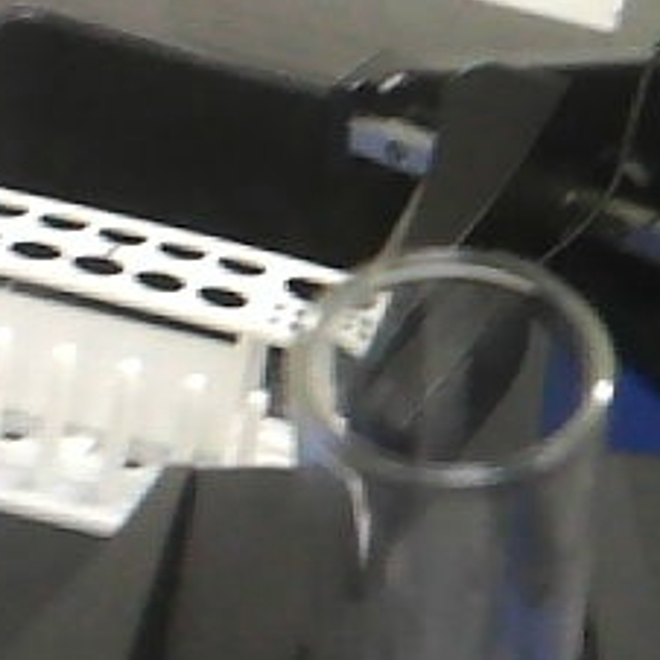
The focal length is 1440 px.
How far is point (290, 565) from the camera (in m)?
0.102
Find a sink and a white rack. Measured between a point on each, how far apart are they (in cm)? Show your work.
Sink: at (127, 115), depth ≈ 124.2 cm
White rack: at (51, 328), depth ≈ 61.0 cm
Gap across the image ≈ 16.5 cm
Depth gap = 124.2 - 61.0 = 63.2 cm
Distance = √(gap across the image² + depth gap²) = √(16.5² + 63.2²) = 65.3 cm
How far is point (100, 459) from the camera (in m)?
0.612
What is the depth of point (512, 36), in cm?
151.6
